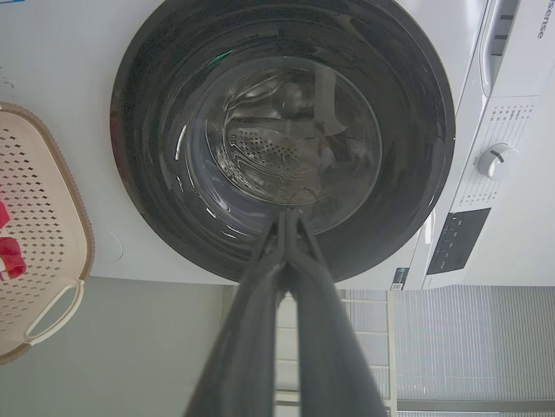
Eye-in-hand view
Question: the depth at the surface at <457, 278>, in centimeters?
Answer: 58.6 cm.

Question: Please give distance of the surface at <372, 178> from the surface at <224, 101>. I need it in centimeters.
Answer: 26.6 cm.

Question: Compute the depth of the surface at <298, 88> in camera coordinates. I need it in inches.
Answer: 16.5 in.

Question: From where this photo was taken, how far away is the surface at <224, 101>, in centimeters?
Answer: 45.3 cm.

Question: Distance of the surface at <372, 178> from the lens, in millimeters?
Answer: 449 mm.

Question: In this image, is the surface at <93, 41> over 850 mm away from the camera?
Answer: No.

